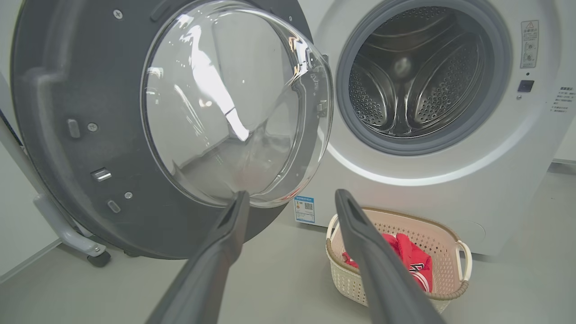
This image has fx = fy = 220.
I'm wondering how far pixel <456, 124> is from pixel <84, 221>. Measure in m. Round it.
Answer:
0.62m
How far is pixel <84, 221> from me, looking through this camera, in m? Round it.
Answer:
0.21m
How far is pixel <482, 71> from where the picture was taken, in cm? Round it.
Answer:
39cm
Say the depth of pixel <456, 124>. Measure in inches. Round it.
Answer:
18in
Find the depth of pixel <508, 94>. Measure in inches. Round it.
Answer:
16in
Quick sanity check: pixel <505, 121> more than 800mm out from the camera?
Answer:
no
